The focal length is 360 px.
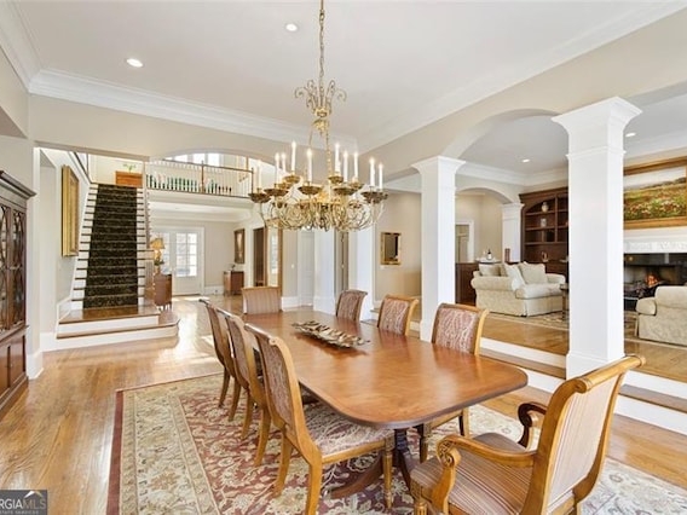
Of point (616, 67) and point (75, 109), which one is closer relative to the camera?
point (616, 67)

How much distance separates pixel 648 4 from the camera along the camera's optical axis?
2.45 metres

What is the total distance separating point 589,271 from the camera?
9.50 ft

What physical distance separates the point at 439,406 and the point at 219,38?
3214 mm

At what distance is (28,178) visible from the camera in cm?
365

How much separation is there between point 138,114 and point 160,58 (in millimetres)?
1058

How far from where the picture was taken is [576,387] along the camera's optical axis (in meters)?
0.96

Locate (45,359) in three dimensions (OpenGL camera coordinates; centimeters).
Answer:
(-353, -121, -448)

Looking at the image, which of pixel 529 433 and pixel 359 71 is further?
pixel 359 71

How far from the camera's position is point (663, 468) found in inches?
80.8

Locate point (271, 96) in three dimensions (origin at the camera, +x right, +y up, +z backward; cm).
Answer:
(-79, 180, -409)

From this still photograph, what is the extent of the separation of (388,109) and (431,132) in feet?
1.94

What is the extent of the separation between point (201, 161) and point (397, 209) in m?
6.93

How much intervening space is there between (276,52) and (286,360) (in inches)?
111

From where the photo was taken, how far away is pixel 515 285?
5678 mm

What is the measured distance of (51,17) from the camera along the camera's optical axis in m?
2.87

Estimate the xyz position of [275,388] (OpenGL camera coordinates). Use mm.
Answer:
(-328, -637, -1782)

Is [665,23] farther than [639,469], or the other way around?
[665,23]

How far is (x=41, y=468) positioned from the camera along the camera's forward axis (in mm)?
2221

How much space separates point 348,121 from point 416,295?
4.68 m

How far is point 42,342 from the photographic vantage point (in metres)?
4.74

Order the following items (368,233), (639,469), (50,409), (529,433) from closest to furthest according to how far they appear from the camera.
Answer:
(529,433), (639,469), (50,409), (368,233)

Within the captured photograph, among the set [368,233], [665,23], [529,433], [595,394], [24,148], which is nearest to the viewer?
[595,394]
